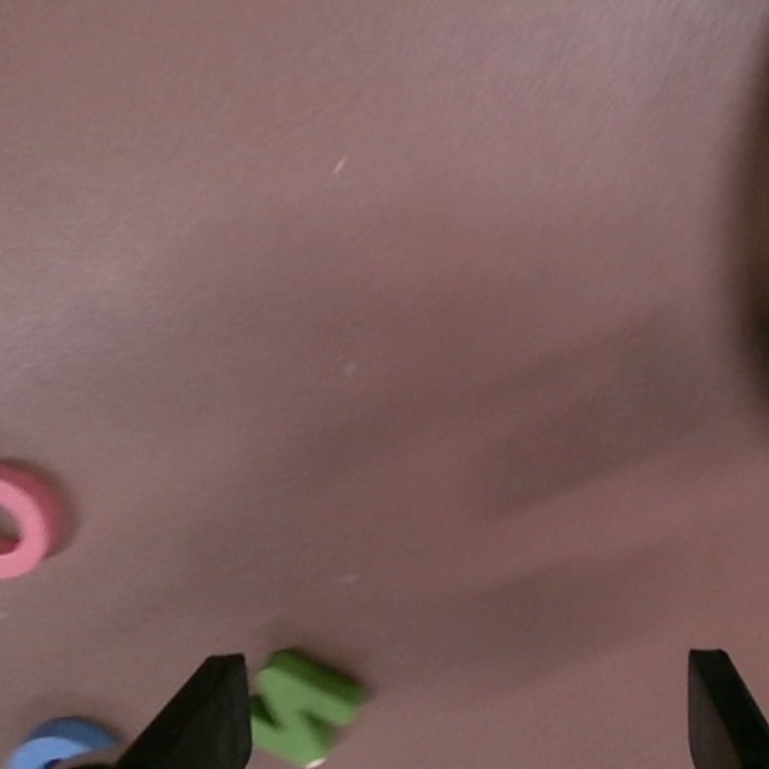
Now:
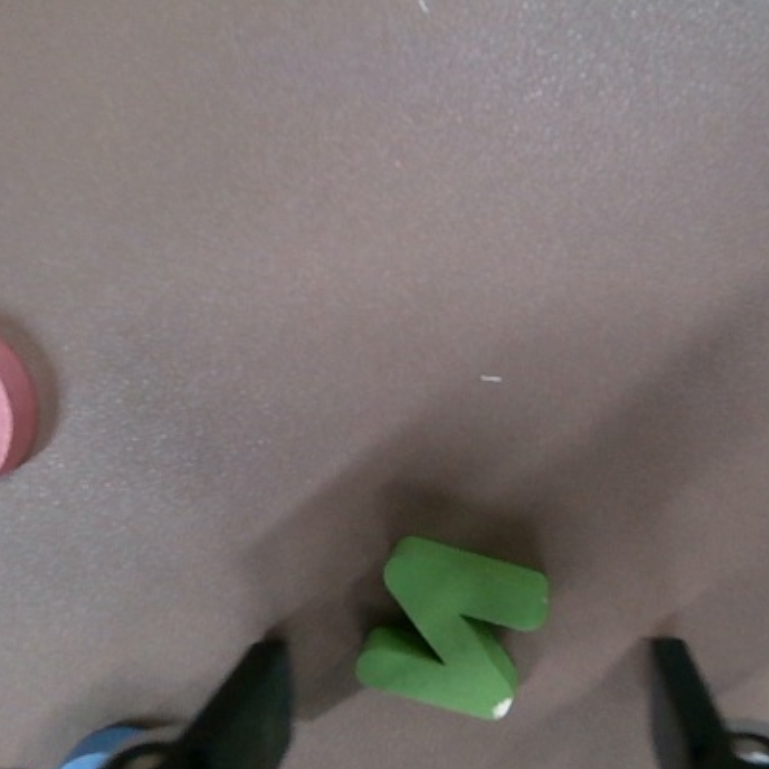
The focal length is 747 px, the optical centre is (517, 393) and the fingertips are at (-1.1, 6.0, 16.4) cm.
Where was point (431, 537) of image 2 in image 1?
[297, 653]
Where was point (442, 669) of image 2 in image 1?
[284, 737]
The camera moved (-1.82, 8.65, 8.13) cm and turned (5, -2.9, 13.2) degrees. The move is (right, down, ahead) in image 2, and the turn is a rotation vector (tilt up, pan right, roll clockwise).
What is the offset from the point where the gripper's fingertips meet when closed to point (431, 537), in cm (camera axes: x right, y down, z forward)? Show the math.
Match in image 1: (297, 653)
Lens distortion: small
Without the rotation = (297, 653) rotated by (-5, 2.9, -13.2) degrees = (404, 765)
Parallax in y = 765 − 537 = 228 px
Pixels from centre = 765 − 393 = 372 px
Depth = (focal length × move down − pixels from centre × move ahead) ÷ parallax = (747 × 8.65 − 372 × 8.13) ÷ 228 = (6461.55 − 3024.36) ÷ 228 = 3437.19 ÷ 228 = 15.1 cm
Right of the camera = (x − centre x) × depth ÷ focal length = (431 − 517) × 15.1 ÷ 747 = -1.7 cm
Down from the camera = (y − centre y) × depth ÷ focal length = (537 − 393) × 15.1 ÷ 747 = 2.9 cm
From the fingertips = (right, down, depth) − fingertips = (-1.7, 2.9, 15.1) − (-1.1, 6.0, 16.4) = (-0.6, -3.1, -1.3) cm
If I closed now, would that point be between the fingertips? no
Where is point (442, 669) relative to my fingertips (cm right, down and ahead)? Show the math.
Match in image 1: (284, 737)
Lens distortion: small
Without the rotation = (284, 737) rotated by (-5, 2.9, -13.2) degrees = (409, 857)
Parallax in y = 857 − 669 = 188 px
Pixels from centre = 857 − 393 = 464 px
Depth = (focal length × move down − pixels from centre × move ahead) ÷ parallax = (747 × 8.65 − 464 × 8.13) ÷ 188 = (6461.55 − 3772.32) ÷ 188 = 2689.23 ÷ 188 = 14.3 cm
Right of the camera = (x − centre x) × depth ÷ focal length = (442 − 517) × 14.3 ÷ 747 = -1.4 cm
Down from the camera = (y − centre y) × depth ÷ focal length = (669 − 393) × 14.3 ÷ 747 = 5.3 cm
From the fingertips = (right, down, depth) − fingertips = (-1.4, 5.3, 14.3) − (-1.1, 6.0, 16.4) = (-0.3, -0.7, -2.1) cm
If I closed now, would that point be between the fingertips? yes
